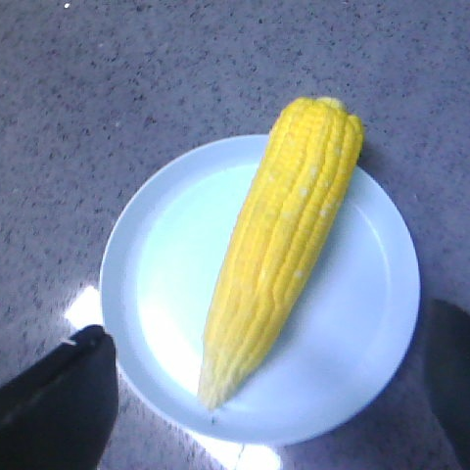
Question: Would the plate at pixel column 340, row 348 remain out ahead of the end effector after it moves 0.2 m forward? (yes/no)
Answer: no

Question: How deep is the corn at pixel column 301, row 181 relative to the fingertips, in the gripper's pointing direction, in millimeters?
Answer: 144 mm along the approach axis.

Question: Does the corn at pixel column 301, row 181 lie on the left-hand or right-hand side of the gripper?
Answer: That's right.

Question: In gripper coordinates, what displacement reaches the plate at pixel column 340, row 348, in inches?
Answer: You'd move 1.6 in right, 3.8 in down and 5.5 in forward.

